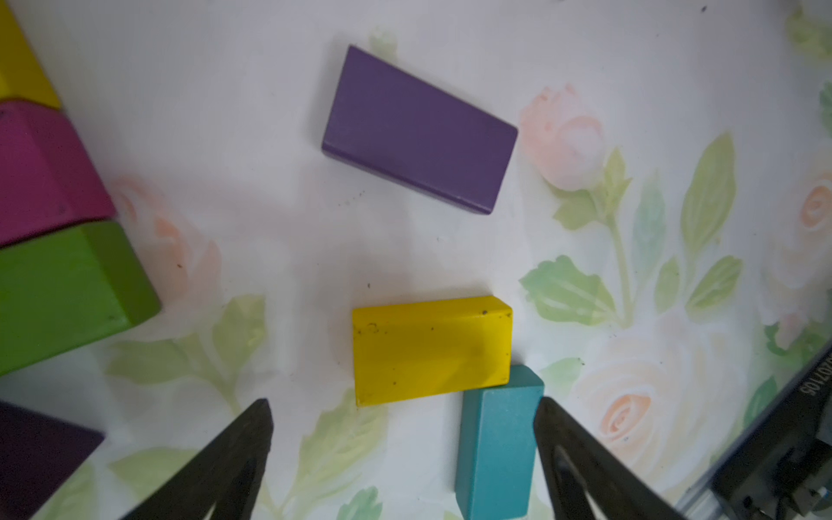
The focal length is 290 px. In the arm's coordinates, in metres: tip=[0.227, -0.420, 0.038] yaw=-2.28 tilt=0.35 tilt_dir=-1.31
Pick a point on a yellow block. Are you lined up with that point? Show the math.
Yellow block: at (433, 351)
Spot straight below the gripper: (400, 389)
Gap right in the picture ~ 0.012 m
Gap up in the picture ~ 0.013 m
Picture right, in the arm's axes = (cos(yaw), sin(yaw)) = (cos(-2.28), sin(-2.28)) = (-0.651, -0.759)
Picture up, in the arm's axes = (-sin(yaw), cos(yaw)) = (0.759, -0.651)
Move = gap right * picture right + gap up * picture up = 0.012 * (-0.651, -0.759) + 0.013 * (0.759, -0.651) = (0.002, -0.018) m
Target = tip + move = (0.227, -0.420) + (0.002, -0.018) = (0.229, -0.438) m
Distance to move = sqrt(0.002**2 + (-0.018)**2) = 0.018 m
Lined up (within 0.02 m)? 0.018 < 0.02, so yes
